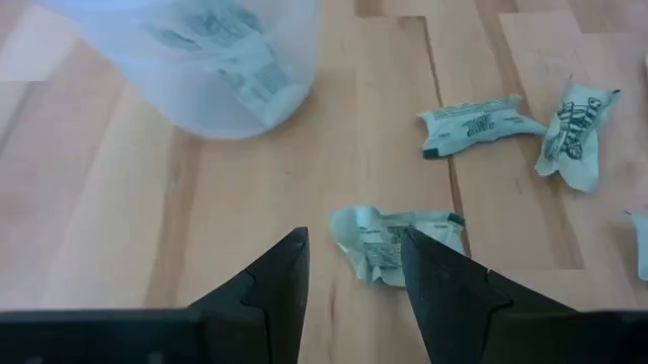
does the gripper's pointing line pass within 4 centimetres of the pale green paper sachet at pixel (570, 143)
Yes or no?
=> No.
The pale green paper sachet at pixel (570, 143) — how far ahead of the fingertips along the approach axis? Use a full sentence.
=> The forward offset of the pale green paper sachet at pixel (570, 143) from the gripper's fingertips along the gripper's axis is 4.4 centimetres.
